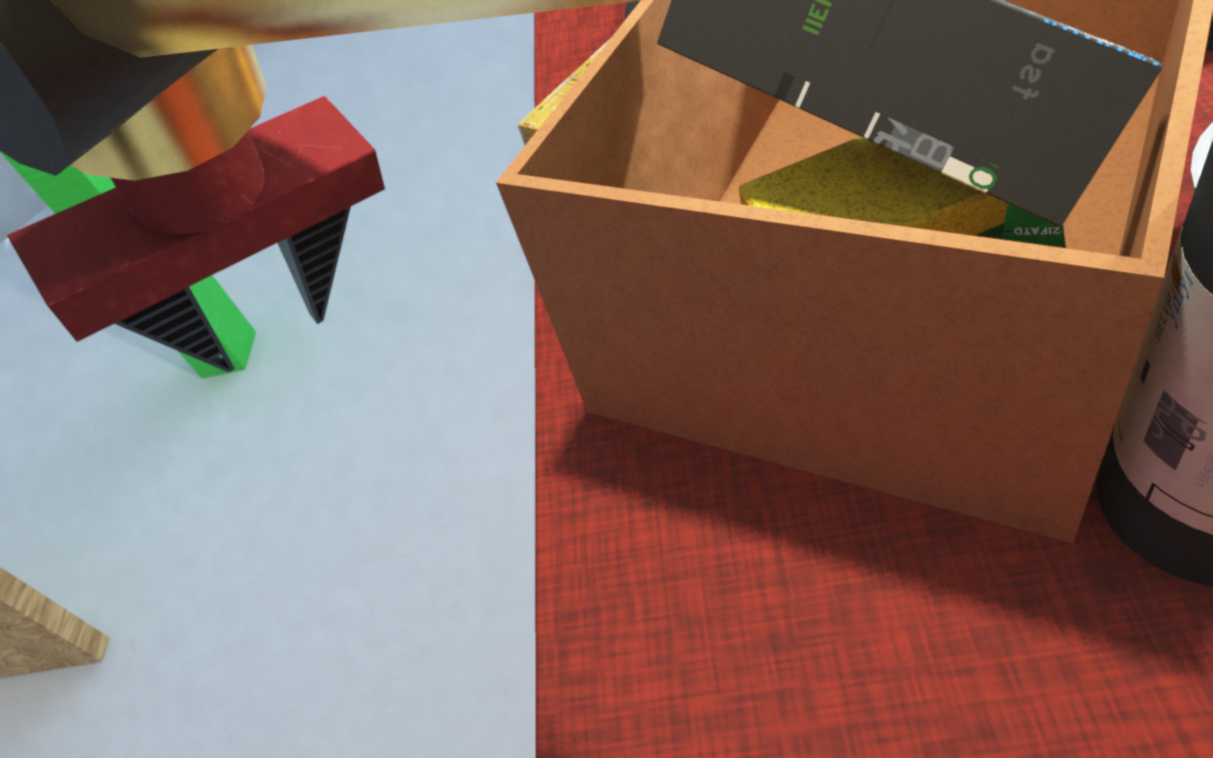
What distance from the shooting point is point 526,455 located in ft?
5.212

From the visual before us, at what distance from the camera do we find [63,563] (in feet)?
5.496

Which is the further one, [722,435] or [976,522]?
[722,435]

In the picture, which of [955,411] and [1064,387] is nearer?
[1064,387]

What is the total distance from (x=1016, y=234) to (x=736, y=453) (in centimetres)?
17.7

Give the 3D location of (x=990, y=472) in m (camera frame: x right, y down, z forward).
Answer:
(0.171, 0.042, 0.392)

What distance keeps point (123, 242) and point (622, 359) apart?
23.3cm

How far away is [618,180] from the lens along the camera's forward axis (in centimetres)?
47.8

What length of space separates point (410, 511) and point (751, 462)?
1.191 meters

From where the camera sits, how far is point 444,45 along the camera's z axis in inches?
105.32

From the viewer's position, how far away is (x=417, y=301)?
6.341 ft

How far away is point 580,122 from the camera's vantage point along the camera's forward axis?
1.416 feet

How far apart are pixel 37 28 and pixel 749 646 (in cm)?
35.3

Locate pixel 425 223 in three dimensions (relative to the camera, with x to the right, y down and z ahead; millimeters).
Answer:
(-436, -375, 2114)

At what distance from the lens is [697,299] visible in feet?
1.289

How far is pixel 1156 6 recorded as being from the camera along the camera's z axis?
22.11 inches

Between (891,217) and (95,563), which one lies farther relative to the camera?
(95,563)
